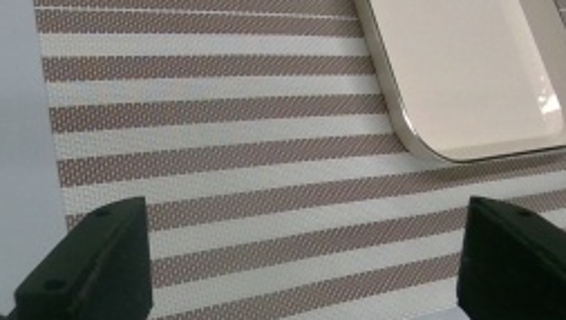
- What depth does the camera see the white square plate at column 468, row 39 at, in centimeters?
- I'd say 31.2 cm.
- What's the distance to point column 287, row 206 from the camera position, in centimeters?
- Close to 22.2 cm.
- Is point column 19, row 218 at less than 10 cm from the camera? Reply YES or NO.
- NO
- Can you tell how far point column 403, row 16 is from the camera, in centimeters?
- I'd estimate 29.5 cm.
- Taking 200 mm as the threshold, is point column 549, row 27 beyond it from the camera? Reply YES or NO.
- YES
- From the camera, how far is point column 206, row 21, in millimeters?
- 238 mm or so.
